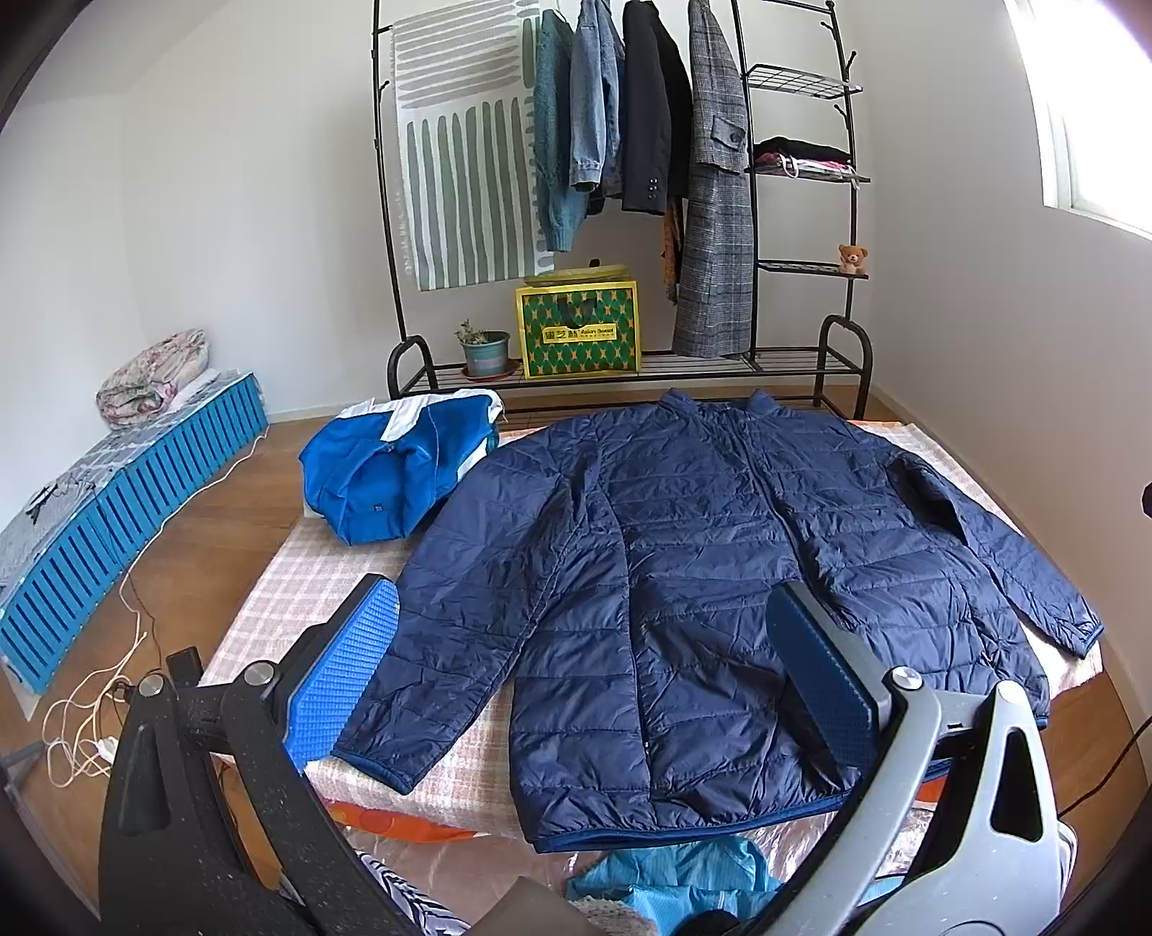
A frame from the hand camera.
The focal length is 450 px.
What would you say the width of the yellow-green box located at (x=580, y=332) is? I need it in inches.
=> 13.4 inches
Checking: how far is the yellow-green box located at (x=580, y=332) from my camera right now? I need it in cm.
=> 121.7 centimeters
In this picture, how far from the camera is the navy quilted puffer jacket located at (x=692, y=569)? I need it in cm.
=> 45.8 centimeters
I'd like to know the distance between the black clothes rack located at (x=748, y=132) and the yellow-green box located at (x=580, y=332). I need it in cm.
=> 72.9 centimeters
